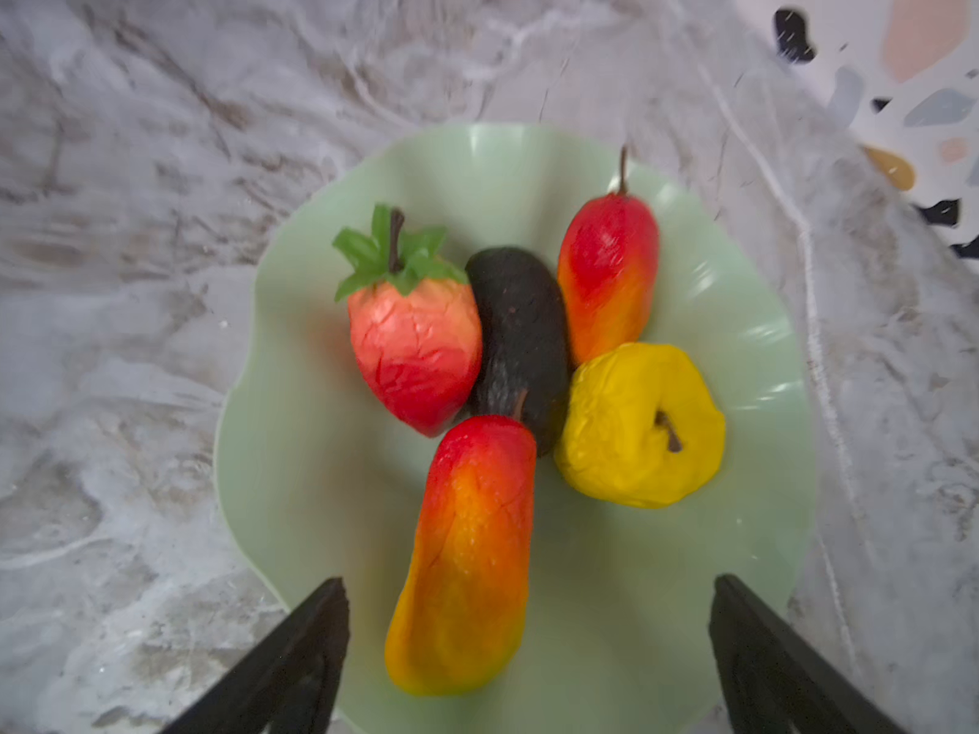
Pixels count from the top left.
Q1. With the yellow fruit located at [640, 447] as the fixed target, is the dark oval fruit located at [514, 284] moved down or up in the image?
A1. Down.

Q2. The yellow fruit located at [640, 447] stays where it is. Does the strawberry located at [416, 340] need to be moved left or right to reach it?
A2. Right.

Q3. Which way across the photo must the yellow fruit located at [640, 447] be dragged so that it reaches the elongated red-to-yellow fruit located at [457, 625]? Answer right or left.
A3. Left.

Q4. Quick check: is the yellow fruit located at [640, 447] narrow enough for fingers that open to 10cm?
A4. Yes.

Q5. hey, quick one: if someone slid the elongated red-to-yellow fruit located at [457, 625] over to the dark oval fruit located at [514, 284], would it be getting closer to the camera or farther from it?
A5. Farther.

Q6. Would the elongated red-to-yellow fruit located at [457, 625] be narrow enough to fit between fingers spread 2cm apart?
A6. No.

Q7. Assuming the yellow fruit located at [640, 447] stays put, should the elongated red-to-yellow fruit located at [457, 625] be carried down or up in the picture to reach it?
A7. Up.

